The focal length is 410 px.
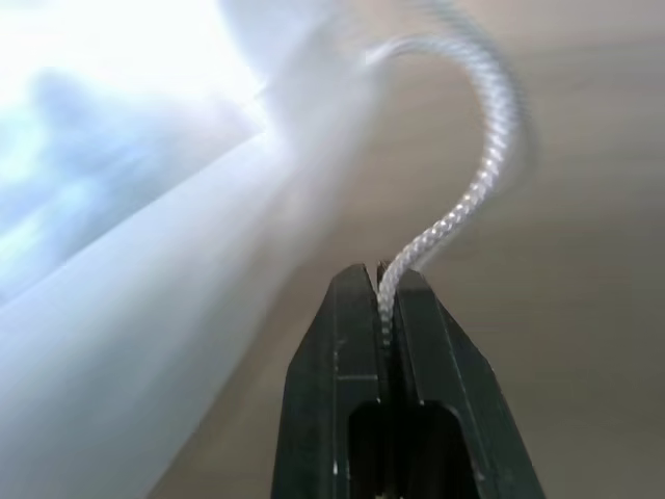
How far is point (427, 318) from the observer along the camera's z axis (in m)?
0.070

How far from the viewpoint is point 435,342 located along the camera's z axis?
0.217ft

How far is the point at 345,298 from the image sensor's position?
0.239ft

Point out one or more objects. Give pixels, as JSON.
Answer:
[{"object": "twisted white drawstring", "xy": [472, 187]}]

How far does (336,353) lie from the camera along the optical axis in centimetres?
6.3

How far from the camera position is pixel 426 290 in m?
0.075

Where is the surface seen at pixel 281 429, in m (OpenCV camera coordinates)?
(-0.007, 0.025, 0.057)

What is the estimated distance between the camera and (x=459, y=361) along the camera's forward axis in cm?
6.4

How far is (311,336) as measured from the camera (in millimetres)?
67

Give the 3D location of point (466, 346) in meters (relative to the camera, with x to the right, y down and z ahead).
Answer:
(0.021, 0.015, 0.066)

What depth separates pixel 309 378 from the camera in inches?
2.40
